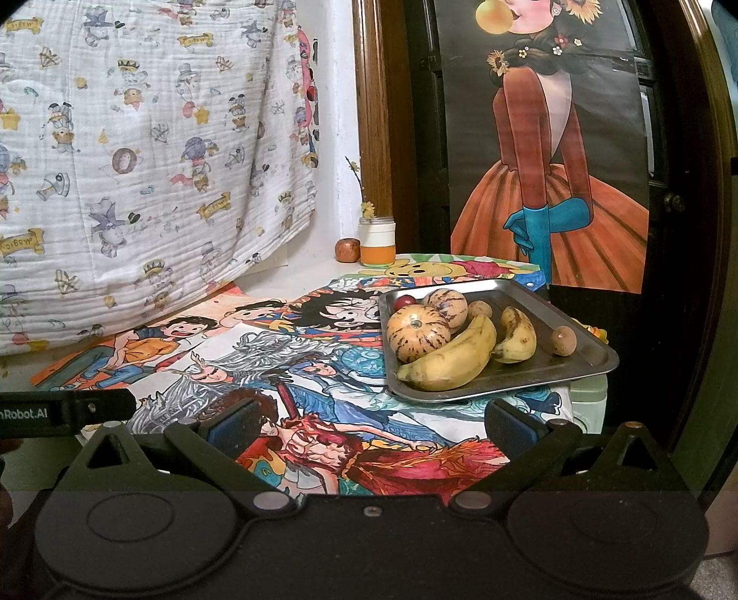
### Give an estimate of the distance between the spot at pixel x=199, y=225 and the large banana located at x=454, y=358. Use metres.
0.405 m

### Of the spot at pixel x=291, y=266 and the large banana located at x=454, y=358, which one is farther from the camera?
the spot at pixel x=291, y=266

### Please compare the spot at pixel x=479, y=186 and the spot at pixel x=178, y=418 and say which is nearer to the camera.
the spot at pixel x=178, y=418

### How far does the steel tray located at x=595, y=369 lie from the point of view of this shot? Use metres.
0.239 m

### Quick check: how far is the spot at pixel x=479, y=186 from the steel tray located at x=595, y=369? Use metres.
0.773 m

